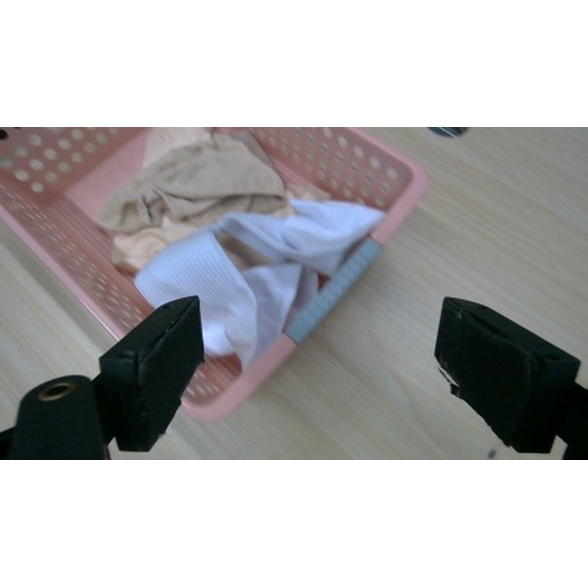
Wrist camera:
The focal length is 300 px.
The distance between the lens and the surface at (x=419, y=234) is 28 cm.
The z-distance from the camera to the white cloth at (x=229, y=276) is 21 cm.
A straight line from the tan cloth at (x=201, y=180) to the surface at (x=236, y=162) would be 4 cm long.
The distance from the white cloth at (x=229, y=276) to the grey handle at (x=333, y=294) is 8 cm.
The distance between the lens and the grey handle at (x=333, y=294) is 17 cm.
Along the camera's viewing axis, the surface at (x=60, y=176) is 29 cm out.
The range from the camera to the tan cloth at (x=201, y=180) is 27 cm.
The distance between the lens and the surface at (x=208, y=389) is 20 cm.
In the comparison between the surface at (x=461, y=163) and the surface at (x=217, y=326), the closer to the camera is the surface at (x=217, y=326).
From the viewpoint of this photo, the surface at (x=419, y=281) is 26 cm away.
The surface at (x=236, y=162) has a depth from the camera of 27 cm.
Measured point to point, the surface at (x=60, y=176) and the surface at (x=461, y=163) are 39 cm apart.
